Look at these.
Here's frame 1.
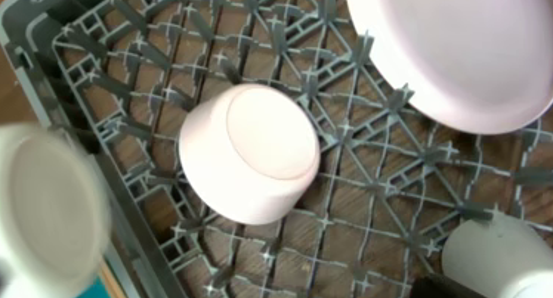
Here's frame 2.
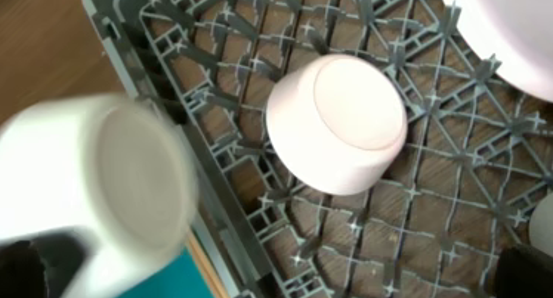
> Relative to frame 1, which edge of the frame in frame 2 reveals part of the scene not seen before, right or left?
left
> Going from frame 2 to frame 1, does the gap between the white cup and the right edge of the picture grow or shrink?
grow
